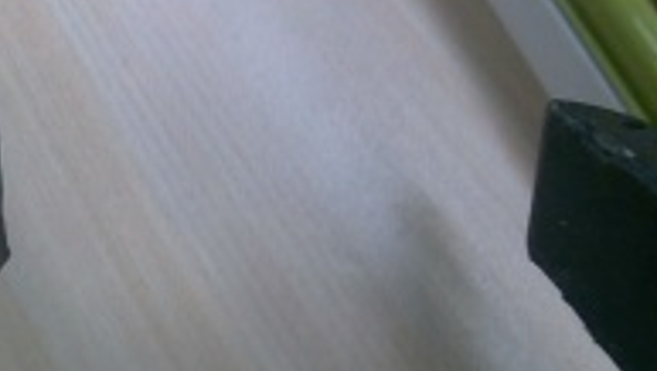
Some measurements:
* **the spot at pixel (209, 168) depth from viewpoint:** 14.1 cm
* **depth at the spot at pixel (505, 76):** 14.8 cm
* **the spot at pixel (284, 236) camera distance:** 13.9 cm
* **the spot at pixel (243, 321) ↔ the spot at pixel (362, 321) distance:** 2.1 cm
* **camera-to-spot at pixel (32, 253) distance:** 13.5 cm
* **camera range to the spot at pixel (291, 178):** 14.1 cm
* **the spot at pixel (362, 321) camera range:** 13.8 cm
